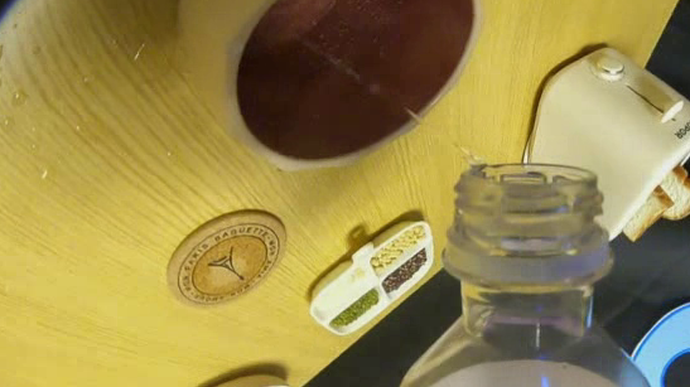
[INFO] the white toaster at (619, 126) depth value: 12 inches.
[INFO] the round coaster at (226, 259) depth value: 11 inches.
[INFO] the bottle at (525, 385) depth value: 3 inches.
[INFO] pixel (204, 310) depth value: 12 inches.
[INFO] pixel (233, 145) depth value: 9 inches.
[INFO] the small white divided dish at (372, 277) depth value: 16 inches.
